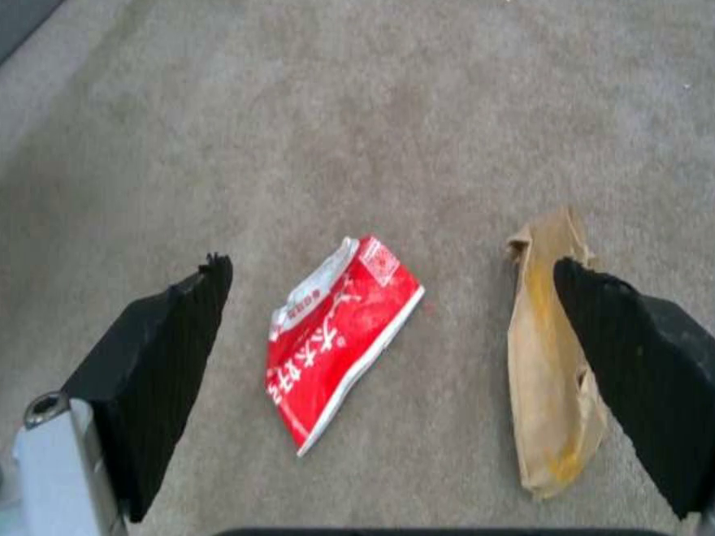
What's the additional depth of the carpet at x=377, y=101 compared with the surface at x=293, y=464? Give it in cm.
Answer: It's 17.6 cm deeper.
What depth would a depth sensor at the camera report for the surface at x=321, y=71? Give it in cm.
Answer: 54.1 cm, roughly.
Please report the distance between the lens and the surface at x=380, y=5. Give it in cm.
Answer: The depth is 59.5 cm.
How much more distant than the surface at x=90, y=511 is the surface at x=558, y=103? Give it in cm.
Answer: Roughly 42.4 cm farther from the camera.
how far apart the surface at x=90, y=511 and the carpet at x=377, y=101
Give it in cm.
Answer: roughly 49.2 cm
